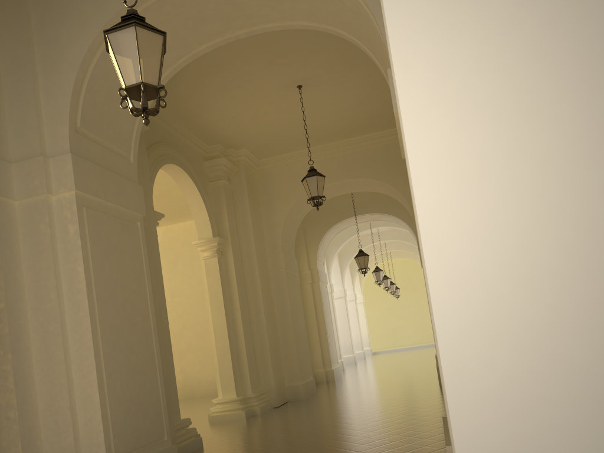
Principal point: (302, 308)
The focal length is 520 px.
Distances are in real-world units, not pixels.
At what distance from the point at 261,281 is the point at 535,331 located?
1295 centimetres

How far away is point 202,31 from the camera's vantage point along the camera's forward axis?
257 inches

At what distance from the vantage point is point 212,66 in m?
9.18

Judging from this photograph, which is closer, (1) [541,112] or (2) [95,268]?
(1) [541,112]

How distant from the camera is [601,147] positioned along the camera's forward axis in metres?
0.41

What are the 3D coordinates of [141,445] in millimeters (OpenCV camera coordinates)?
(-1942, 1658, 6265)

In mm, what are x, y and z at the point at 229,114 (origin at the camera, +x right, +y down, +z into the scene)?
(-1564, -4181, 11088)

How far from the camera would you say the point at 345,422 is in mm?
9262

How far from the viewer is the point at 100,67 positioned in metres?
6.07

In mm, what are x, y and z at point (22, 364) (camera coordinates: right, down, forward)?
(-3013, 603, 5572)

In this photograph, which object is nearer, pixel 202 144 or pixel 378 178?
pixel 202 144

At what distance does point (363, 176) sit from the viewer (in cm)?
1355

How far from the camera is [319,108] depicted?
11.5 meters

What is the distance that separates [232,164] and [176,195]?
414 cm

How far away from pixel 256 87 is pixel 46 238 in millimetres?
5982

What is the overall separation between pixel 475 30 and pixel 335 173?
541 inches

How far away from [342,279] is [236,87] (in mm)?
17904

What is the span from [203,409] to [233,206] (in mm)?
5973

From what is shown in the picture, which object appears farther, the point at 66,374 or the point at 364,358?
the point at 364,358

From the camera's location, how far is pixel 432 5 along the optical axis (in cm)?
44

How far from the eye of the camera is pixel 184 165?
1133 cm

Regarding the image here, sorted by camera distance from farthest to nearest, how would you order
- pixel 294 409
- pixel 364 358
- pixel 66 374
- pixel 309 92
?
pixel 364 358 → pixel 294 409 → pixel 309 92 → pixel 66 374

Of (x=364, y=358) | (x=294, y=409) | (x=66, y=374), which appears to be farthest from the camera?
(x=364, y=358)
